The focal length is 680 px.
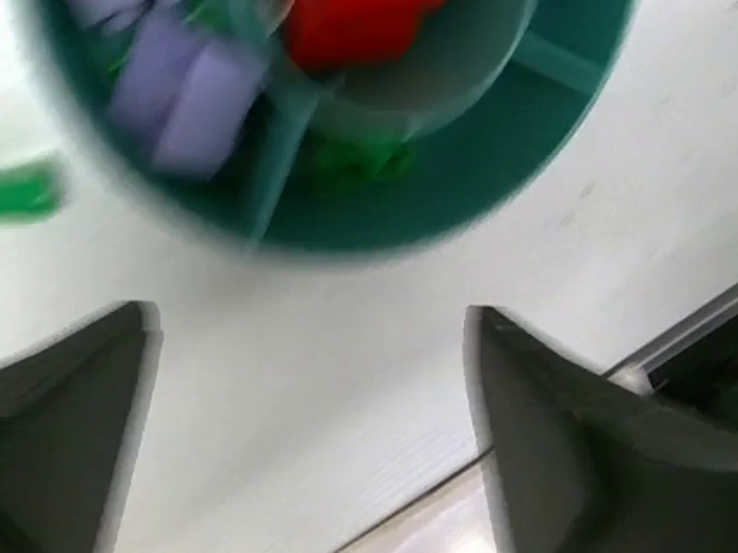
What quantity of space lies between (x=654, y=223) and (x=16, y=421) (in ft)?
1.022

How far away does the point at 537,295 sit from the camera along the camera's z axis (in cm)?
33.4

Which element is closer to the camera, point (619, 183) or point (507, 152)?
point (507, 152)

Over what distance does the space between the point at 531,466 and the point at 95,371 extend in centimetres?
7.4

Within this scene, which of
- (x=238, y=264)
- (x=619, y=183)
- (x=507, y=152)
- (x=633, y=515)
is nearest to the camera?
(x=633, y=515)

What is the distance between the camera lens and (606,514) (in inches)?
3.08

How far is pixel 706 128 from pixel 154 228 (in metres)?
0.251

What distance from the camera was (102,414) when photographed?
12.0 centimetres

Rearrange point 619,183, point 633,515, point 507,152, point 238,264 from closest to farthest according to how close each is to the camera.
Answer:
point 633,515
point 507,152
point 238,264
point 619,183

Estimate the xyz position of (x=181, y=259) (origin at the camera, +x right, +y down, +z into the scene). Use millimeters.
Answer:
(-76, -7, 271)

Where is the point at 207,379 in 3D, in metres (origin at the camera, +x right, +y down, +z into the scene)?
(-0.072, 0.046, 0.301)

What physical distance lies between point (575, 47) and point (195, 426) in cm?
22.7

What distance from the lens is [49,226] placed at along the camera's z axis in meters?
0.249

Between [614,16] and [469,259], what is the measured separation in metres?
0.149

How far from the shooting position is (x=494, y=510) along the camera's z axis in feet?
1.282

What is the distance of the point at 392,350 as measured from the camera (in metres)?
0.324

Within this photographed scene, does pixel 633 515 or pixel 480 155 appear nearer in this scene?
pixel 633 515

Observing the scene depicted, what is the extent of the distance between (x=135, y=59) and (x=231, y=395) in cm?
17.5

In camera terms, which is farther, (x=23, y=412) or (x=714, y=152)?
(x=714, y=152)

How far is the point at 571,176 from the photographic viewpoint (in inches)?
12.10

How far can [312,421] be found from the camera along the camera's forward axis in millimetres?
329

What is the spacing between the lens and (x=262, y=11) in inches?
5.95

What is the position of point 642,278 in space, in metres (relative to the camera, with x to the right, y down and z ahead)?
(0.137, 0.001, 0.348)
